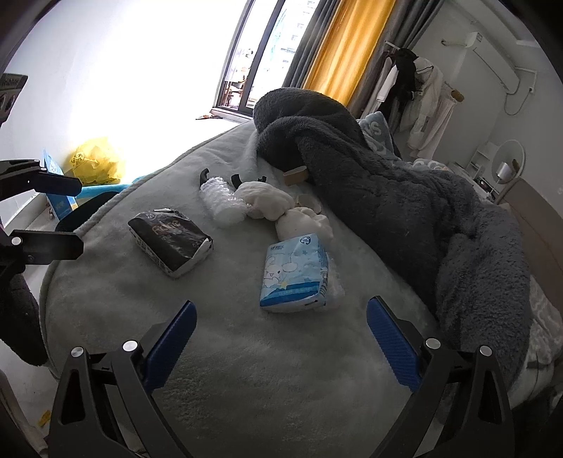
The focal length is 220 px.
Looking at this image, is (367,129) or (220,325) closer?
(220,325)

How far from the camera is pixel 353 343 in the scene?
0.617 feet

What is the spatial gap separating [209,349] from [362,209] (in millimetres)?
295

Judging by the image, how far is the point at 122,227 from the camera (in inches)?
7.28

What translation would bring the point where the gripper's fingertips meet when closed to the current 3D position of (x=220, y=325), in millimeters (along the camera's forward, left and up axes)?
(28, 49, -33)

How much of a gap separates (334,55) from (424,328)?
2.053 metres

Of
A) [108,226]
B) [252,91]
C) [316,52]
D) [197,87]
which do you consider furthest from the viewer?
[252,91]

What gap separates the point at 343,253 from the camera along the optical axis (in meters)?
0.293

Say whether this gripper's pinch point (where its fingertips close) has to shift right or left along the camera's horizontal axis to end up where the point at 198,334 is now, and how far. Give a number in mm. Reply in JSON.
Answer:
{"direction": "left", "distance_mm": 64}

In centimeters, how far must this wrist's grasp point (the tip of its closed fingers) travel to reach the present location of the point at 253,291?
6.9

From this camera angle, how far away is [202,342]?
0.463 ft

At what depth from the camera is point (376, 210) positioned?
323 mm

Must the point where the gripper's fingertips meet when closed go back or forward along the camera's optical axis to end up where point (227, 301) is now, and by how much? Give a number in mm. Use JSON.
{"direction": "forward", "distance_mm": 45}

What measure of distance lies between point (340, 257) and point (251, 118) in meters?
2.250

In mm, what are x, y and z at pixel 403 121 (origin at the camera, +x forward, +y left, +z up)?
(1592, -1164, 1095)

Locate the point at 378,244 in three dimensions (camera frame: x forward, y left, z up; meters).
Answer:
(0.322, -0.156, -0.012)

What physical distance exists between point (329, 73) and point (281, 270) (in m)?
1.982

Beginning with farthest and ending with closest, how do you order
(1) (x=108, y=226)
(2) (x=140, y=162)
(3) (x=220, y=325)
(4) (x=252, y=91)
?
(4) (x=252, y=91) → (2) (x=140, y=162) → (1) (x=108, y=226) → (3) (x=220, y=325)

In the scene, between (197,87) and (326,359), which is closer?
(326,359)

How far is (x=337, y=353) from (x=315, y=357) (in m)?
0.026

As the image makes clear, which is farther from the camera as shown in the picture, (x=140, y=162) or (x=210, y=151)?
(x=140, y=162)

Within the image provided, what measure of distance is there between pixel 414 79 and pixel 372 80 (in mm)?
390

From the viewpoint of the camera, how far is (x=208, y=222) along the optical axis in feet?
0.763

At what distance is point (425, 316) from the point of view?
25.3 centimetres

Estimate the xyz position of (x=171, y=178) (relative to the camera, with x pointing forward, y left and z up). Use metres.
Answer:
(0.279, 0.160, 0.085)

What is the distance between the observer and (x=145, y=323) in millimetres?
134

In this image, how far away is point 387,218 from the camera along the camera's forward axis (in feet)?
1.019
